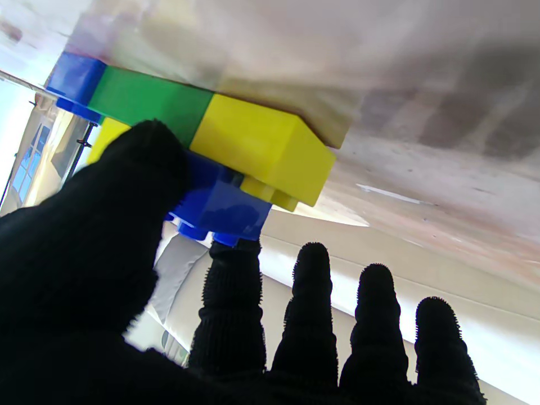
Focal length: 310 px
Consider two statements: the green block located at (135, 97) is to the right of the yellow block located at (257, 138), and the green block located at (135, 97) is to the left of the yellow block located at (257, 138). Which statement holds, the second claim or the first claim?
The second claim
After swapping the positions of the yellow block located at (257, 138) and the green block located at (135, 97) in an editor, which side of the yellow block located at (257, 138) is the green block located at (135, 97) on, left or right?
Right
